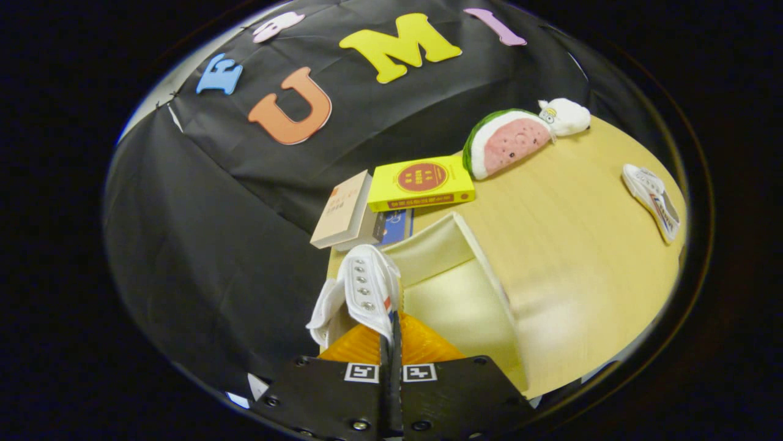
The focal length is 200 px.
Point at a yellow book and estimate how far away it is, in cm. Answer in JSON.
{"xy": [430, 181], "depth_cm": 48.5}
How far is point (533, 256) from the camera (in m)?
0.30
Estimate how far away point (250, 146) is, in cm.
59.6
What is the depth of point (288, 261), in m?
0.81
